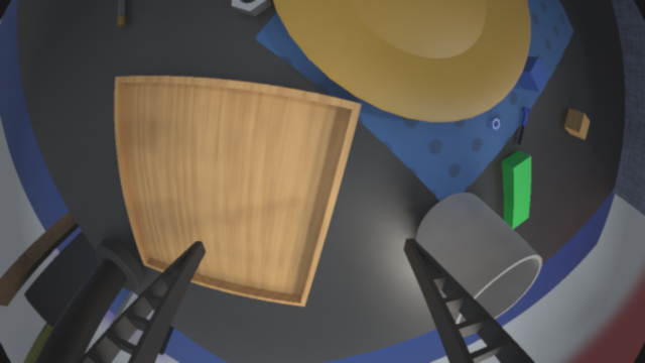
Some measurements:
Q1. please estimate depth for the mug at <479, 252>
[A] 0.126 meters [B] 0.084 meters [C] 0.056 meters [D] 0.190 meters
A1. A

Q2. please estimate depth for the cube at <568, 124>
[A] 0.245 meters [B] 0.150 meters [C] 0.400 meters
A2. B

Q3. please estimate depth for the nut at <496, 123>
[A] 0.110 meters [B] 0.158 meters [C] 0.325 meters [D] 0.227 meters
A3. B

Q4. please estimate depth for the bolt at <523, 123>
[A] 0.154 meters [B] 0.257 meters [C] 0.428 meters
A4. A

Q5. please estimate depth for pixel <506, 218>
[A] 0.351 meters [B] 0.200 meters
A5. B

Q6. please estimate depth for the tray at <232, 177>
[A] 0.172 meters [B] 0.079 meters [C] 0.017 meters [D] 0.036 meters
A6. A

